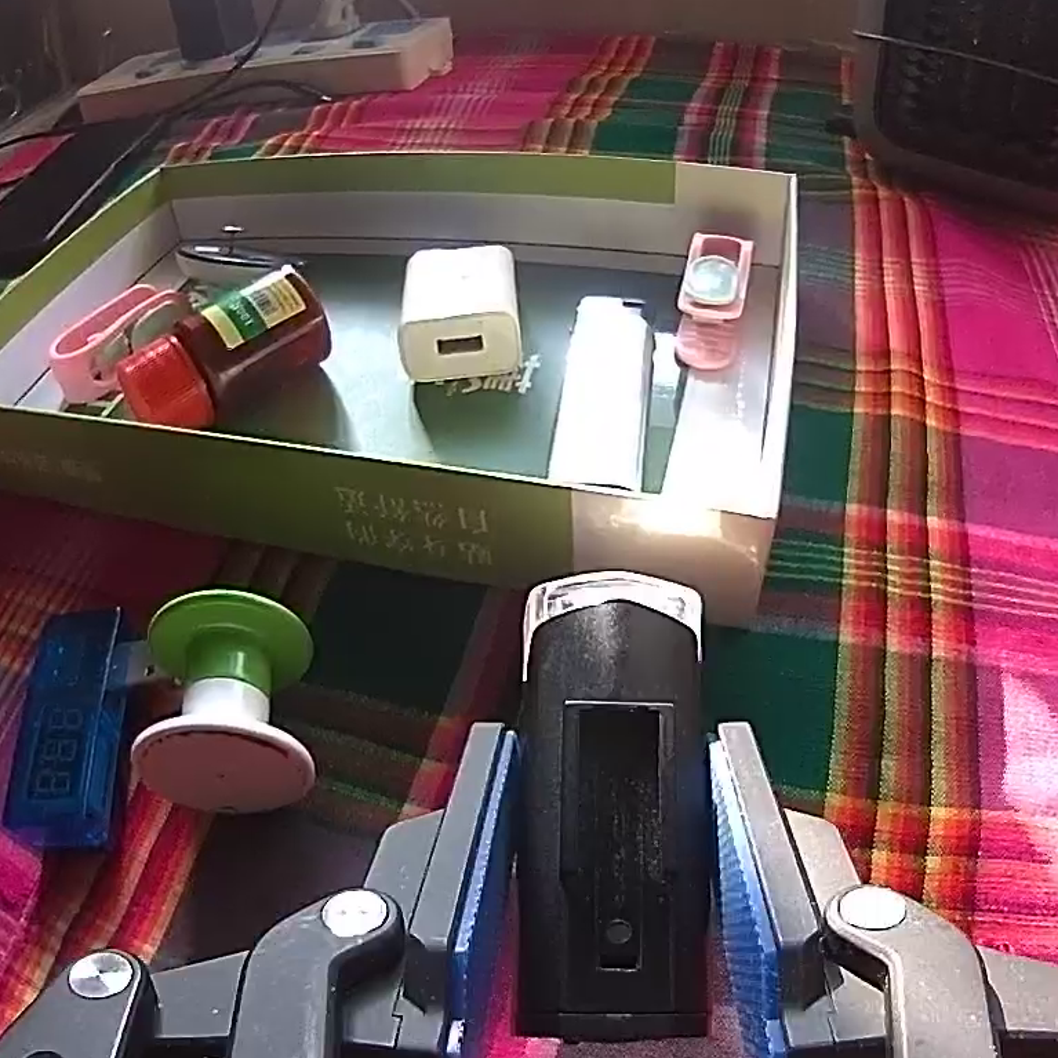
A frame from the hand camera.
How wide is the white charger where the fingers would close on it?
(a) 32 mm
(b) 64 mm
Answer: (a)
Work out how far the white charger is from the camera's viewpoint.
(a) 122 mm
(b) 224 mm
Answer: (b)
